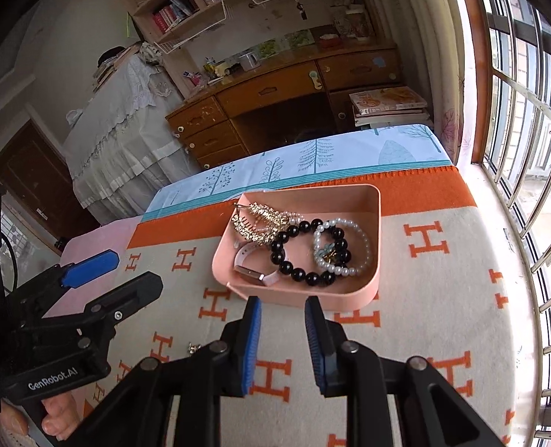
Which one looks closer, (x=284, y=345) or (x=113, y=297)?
(x=113, y=297)

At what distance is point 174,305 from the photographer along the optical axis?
0.990 feet

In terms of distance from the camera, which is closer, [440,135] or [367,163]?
[367,163]

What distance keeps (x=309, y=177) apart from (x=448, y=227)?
21.9 cm

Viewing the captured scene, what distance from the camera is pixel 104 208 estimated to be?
5.762 feet

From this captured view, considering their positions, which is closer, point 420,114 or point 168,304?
point 168,304

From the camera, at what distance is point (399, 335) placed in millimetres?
170

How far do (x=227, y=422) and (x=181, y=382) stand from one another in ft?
0.627

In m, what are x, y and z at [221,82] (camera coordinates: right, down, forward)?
(-0.292, -0.764, 1.047)

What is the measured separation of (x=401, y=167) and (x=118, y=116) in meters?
1.571

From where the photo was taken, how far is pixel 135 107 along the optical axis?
3.461ft

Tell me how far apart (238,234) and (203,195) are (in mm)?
203

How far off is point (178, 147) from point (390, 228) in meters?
1.374

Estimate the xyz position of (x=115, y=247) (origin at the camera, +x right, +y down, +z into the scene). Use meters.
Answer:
(-0.673, 0.086, 0.795)

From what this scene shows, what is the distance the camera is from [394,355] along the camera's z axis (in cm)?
15.9

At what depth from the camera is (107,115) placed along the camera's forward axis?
3.743 feet

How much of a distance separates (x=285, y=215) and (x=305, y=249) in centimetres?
6.1

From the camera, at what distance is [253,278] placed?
0.811ft

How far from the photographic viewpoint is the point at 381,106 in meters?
0.611

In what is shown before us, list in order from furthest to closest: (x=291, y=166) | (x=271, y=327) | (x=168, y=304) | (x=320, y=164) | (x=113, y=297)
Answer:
(x=291, y=166) > (x=320, y=164) > (x=168, y=304) > (x=271, y=327) > (x=113, y=297)

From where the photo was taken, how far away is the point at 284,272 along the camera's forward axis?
23.7 cm

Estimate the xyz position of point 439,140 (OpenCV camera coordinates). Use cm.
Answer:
(48.0, -26.1, 52.5)

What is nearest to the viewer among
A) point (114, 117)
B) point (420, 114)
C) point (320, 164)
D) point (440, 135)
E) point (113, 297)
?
point (113, 297)
